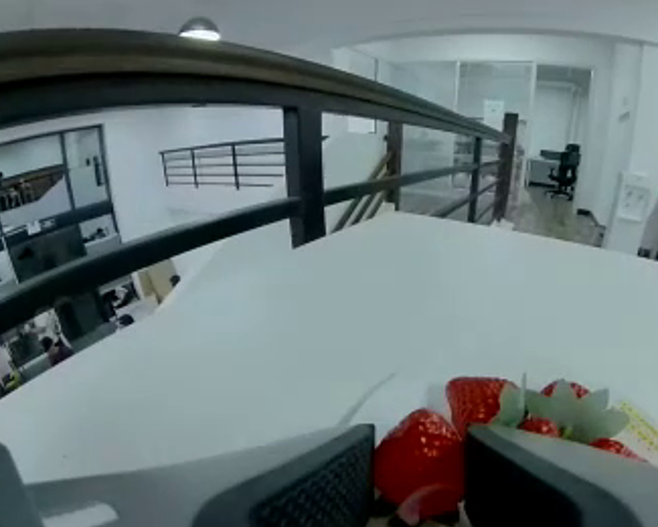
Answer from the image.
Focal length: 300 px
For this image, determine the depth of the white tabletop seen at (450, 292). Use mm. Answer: 222
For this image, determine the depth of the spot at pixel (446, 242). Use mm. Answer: 335
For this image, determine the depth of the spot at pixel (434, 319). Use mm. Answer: 192
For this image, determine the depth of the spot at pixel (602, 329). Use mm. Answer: 150
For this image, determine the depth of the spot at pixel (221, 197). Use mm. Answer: 5434
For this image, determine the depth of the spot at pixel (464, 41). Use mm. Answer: 3254
